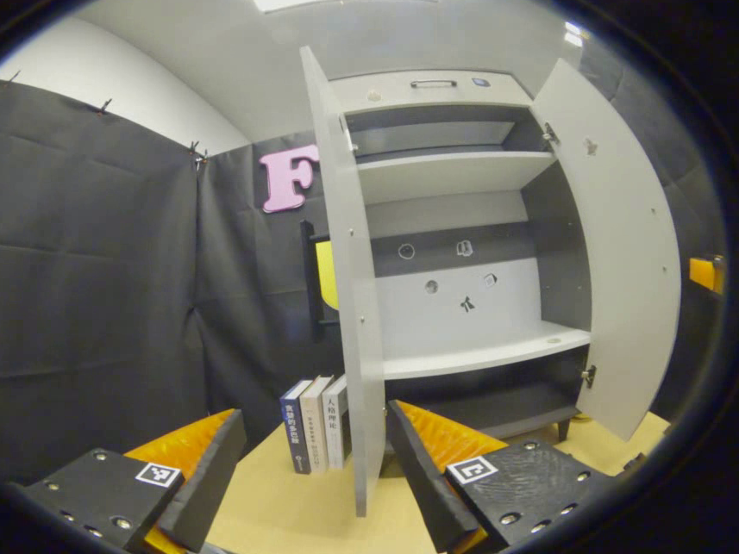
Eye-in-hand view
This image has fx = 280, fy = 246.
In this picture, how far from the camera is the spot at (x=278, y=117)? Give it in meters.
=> Approximately 2.150 m.
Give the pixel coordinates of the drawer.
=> (x=434, y=90)
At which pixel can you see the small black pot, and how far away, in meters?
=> Small black pot not found.
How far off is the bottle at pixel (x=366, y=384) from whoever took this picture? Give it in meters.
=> No bottle in this image.
